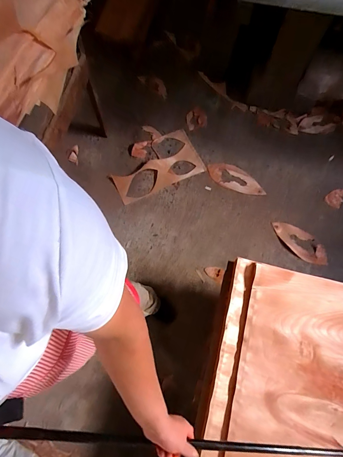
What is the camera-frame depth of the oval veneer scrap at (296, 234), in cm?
148.2
